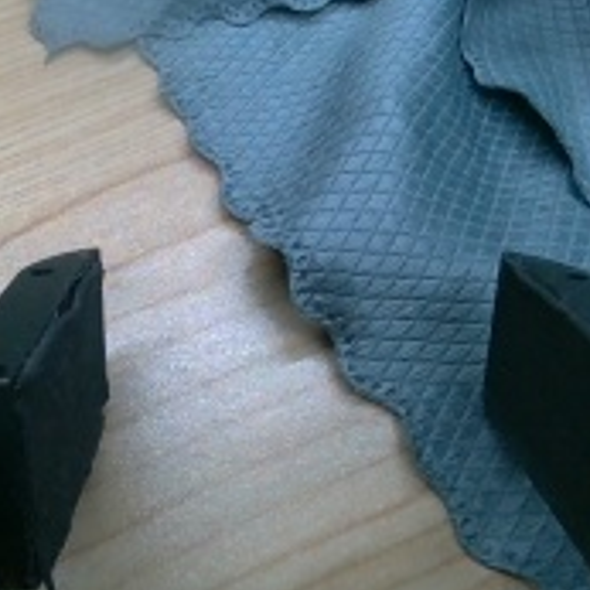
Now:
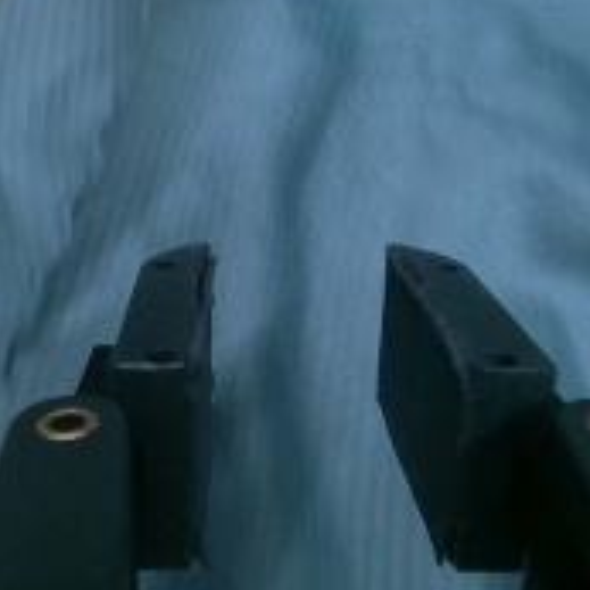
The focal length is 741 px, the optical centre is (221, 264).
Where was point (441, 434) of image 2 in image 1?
on the gripper
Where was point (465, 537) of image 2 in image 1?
on the gripper
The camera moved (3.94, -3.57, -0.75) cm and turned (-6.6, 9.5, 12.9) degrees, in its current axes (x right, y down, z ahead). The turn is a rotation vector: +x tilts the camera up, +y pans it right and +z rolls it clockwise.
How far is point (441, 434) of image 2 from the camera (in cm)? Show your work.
Match in image 1: it moves with the camera, so can't triangulate
Depth: about 7.9 cm
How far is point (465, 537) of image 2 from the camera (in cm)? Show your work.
Match in image 1: it moves with the camera, so can't triangulate
Depth: about 7.6 cm
